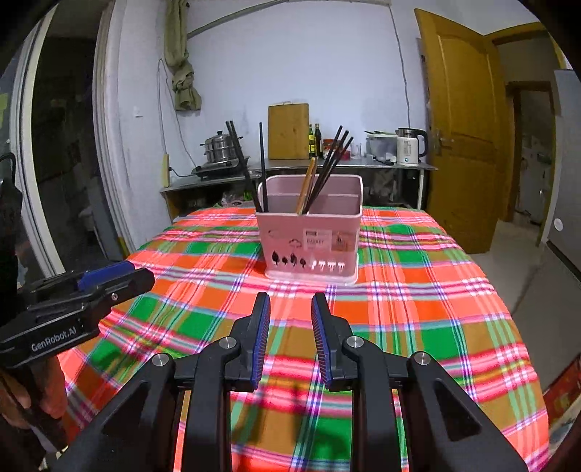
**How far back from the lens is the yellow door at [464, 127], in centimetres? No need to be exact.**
102 centimetres

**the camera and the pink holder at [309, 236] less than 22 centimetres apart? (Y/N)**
N

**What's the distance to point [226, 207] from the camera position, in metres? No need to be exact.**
0.70 metres

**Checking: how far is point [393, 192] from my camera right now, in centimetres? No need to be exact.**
151 centimetres

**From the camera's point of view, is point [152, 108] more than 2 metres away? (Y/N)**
N

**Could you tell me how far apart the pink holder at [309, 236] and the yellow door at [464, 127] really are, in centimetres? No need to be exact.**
160 centimetres

